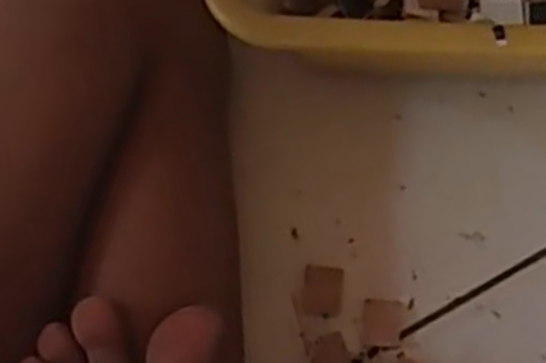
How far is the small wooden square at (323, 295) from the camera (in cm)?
48.5
